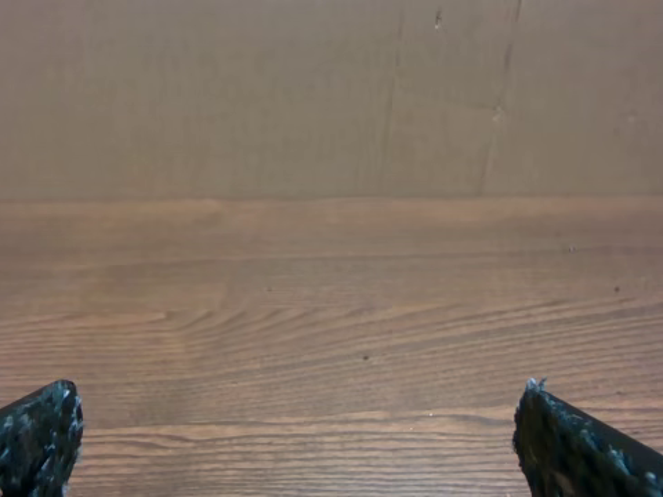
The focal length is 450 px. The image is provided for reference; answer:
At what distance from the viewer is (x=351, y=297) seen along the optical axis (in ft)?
1.397

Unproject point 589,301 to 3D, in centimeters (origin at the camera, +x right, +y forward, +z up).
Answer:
(24.4, 43.9, -5.1)

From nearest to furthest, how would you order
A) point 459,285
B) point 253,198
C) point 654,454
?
point 654,454
point 459,285
point 253,198

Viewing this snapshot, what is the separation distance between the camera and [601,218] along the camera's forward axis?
0.609 meters

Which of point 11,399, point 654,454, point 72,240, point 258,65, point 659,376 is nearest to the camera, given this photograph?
point 654,454

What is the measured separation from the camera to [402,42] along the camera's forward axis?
0.555 metres

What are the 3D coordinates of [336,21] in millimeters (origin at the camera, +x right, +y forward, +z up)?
(5, 533, 270)

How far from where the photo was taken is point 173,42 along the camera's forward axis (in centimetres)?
51.8

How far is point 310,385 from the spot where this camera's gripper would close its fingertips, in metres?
0.243

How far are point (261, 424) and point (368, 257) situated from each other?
0.785 ft

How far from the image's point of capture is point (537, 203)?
643 millimetres

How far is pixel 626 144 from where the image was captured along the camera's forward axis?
66.1 centimetres

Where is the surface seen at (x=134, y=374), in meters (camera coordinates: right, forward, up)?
(-0.148, 0.327, -0.095)

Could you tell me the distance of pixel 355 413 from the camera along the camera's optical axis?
0.309 meters

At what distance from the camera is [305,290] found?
43.4 centimetres

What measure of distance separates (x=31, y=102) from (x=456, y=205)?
56.0 centimetres

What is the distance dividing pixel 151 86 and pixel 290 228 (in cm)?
24.4

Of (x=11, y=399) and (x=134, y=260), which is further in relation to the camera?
(x=134, y=260)

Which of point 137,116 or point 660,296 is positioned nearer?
point 660,296

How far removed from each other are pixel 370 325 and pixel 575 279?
0.232m

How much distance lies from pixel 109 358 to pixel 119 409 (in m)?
0.055

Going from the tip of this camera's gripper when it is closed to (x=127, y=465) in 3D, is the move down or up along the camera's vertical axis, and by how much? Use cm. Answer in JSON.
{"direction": "down", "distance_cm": 9.8}

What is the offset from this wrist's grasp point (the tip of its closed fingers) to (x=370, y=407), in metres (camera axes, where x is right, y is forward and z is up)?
(0.034, 0.219, -0.077)

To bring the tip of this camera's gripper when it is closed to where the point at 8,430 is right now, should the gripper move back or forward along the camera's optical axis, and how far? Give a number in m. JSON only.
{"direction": "back", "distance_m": 0.026}

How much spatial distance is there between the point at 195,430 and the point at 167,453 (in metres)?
0.022

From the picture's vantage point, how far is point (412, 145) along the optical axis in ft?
2.030

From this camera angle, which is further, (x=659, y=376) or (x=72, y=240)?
(x=72, y=240)
